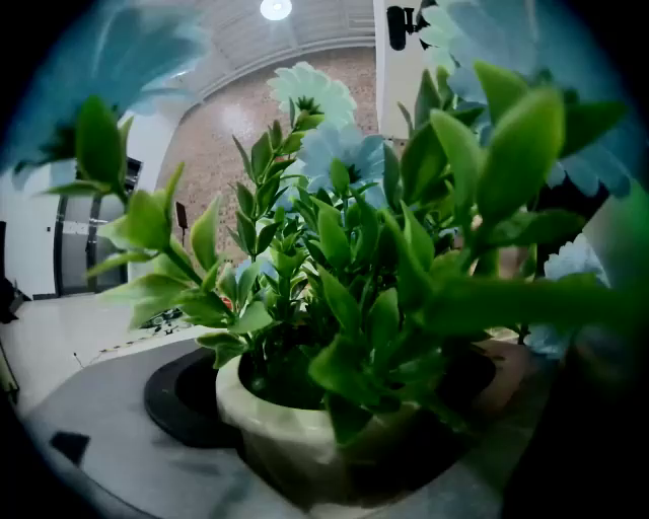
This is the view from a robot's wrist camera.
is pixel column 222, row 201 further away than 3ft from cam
Yes
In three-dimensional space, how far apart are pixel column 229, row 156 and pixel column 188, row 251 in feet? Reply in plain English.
A string stretched from pixel column 229, row 156 to pixel column 188, row 251 would measure 5.6ft.
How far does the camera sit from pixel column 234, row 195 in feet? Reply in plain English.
Along the camera's viewing axis, pixel column 234, row 195 is 6.1ft out.
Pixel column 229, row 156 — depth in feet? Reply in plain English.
Pixel column 229, row 156 lies at roughly 6.3ft from the camera.
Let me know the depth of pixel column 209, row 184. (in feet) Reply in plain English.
The image puts pixel column 209, row 184 at a depth of 6.5ft.
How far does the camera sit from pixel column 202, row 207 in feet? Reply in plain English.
In this image, the depth of pixel column 202, row 207 is roughly 6.6ft.
